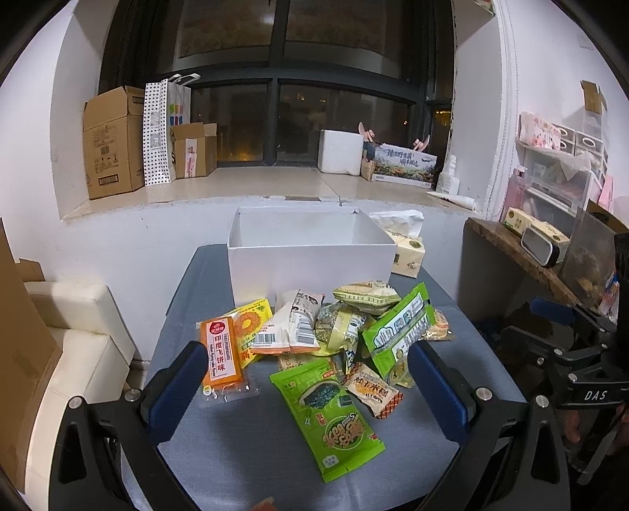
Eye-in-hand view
<question>Of the two, the point at <477, 107> and the point at <443, 307>, which is closest to the camera?</question>
<answer>The point at <443, 307></answer>
<question>Determine whether the point at <245, 449> is located at a distance greater than 40 cm from the camera. True or false?</question>
<answer>False</answer>
<question>What is the Euclidean distance between the point at <190, 84> and the point at <443, 307>?</question>
<answer>123.7 cm</answer>
<question>Estimate the distance between the camera and the point at <345, 363>.</question>
<answer>30.2 cm</answer>
<question>Is it more than 40 cm from the camera to the point at <137, 345>? True or false?</question>
<answer>True</answer>
<question>The point at <211, 304> is how far from the camera?</question>
<answer>41.3 cm</answer>
